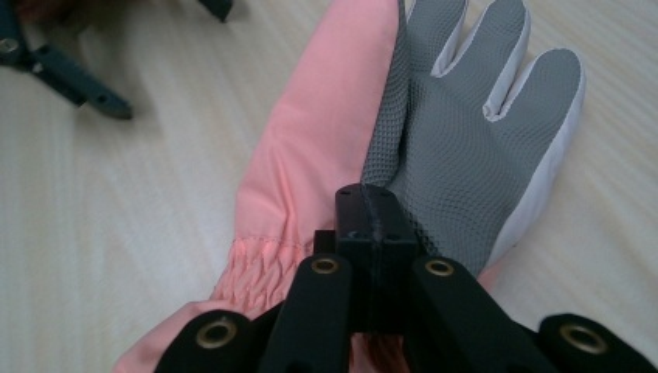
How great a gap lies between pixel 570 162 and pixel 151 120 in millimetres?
199

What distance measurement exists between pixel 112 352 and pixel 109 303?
1.9cm

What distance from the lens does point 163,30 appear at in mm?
205

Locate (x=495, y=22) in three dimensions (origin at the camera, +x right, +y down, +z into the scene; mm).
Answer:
(84, -82, 167)

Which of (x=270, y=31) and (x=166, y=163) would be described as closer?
(x=166, y=163)

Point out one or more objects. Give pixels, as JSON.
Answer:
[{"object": "grey mesh palm", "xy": [457, 146]}]

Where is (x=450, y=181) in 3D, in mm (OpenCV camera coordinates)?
(41, -2, 111)

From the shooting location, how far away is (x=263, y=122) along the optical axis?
167 mm

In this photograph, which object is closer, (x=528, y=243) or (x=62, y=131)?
(x=528, y=243)

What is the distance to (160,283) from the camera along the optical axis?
0.138m

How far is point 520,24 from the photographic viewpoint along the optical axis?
0.163 m

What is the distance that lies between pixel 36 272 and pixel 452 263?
173 millimetres

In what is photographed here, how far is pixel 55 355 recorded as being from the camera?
0.131 meters

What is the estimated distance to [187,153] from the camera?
164mm

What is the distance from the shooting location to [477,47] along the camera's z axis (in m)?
0.164

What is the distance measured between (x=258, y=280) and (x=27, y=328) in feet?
0.353

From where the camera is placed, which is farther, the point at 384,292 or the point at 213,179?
the point at 213,179

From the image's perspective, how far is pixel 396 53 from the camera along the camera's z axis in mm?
129
